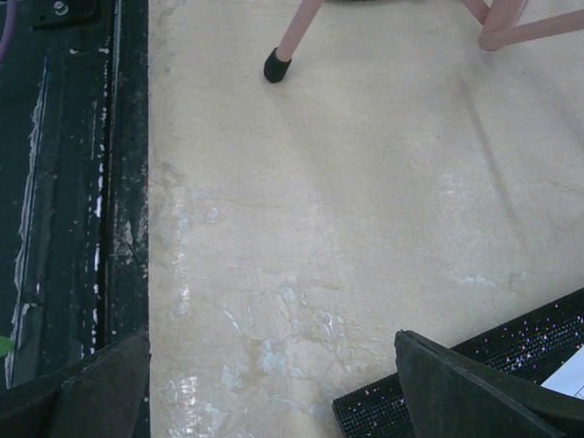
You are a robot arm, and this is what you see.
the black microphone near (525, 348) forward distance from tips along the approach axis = 0.049 m
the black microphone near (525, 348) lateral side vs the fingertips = Right
